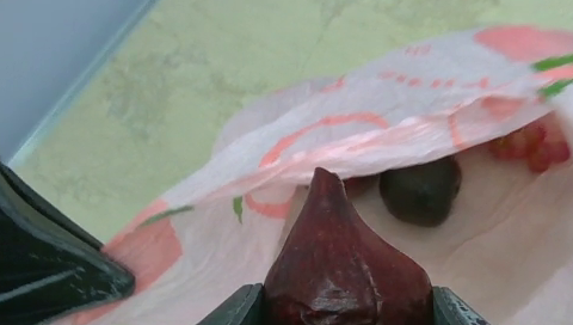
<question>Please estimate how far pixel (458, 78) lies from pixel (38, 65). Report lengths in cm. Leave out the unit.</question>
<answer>56.1</answer>
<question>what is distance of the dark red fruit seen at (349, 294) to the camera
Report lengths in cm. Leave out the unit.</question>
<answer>12.1</answer>
